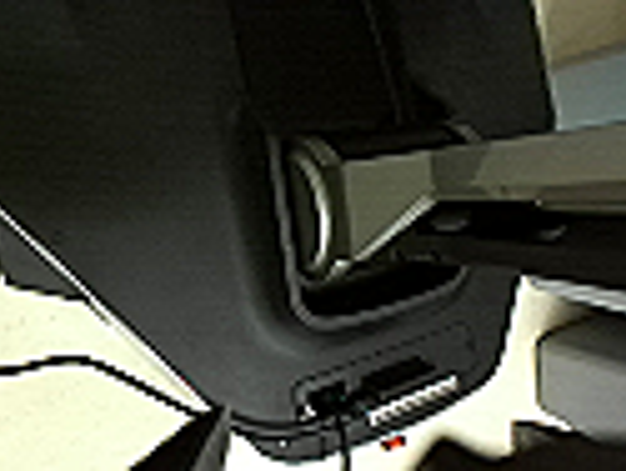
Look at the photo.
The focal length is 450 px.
Is point (x=538, y=363) more in the foreground than point (x=488, y=122)? Write 1 for yes and 0 for no.
0
How much distance lies between point (x=2, y=238) and point (x=613, y=87), point to point?
95.6 centimeters
dist point (x=287, y=308) to point (x=488, y=122)?
34.3 centimeters
Who's closer to the camera, point (x=613, y=87) or point (x=27, y=258)?
point (x=27, y=258)
